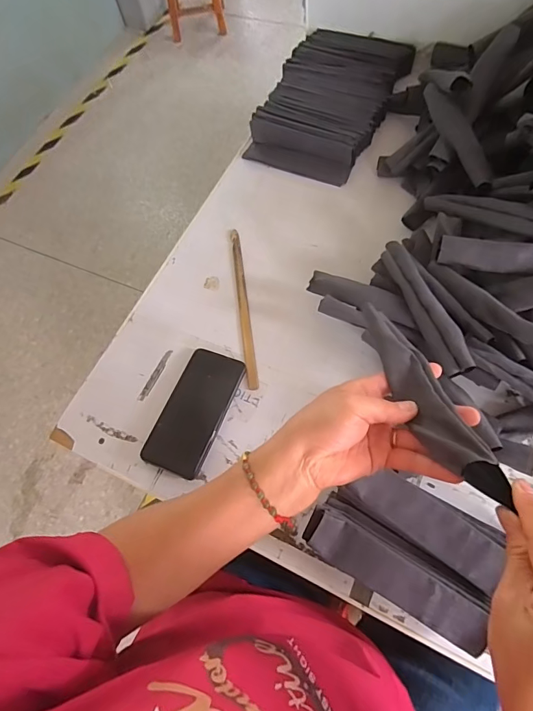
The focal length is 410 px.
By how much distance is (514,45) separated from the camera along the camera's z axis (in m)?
0.555

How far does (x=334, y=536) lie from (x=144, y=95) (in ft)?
7.409

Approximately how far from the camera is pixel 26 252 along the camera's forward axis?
5.620ft

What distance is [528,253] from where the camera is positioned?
0.473m

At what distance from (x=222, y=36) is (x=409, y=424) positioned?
8.621ft

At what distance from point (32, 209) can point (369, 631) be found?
201.2 cm

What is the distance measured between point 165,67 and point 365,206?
76.11 inches

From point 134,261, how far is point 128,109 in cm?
89.7

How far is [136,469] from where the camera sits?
521 millimetres

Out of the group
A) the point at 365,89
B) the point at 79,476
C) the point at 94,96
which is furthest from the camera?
the point at 94,96

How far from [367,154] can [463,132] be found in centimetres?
18.2

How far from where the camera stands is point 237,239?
650 mm

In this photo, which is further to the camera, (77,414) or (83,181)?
(83,181)

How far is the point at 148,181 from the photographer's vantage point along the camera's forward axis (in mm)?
1856

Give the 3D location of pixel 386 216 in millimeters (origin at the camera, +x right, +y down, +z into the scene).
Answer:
(190, -219, 645)

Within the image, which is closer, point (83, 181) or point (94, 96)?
point (83, 181)

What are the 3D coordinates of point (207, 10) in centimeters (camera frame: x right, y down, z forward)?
(-31.9, -187.5, 221.9)

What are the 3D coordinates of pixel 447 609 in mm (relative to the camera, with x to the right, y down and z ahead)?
(175, 245, 395)

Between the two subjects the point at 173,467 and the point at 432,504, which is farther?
the point at 173,467

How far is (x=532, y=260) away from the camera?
0.475 meters

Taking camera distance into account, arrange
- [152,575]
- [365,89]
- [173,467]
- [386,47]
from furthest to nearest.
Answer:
[386,47]
[365,89]
[173,467]
[152,575]

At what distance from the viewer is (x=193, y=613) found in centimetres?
41.6

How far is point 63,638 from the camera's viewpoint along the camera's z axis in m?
0.239
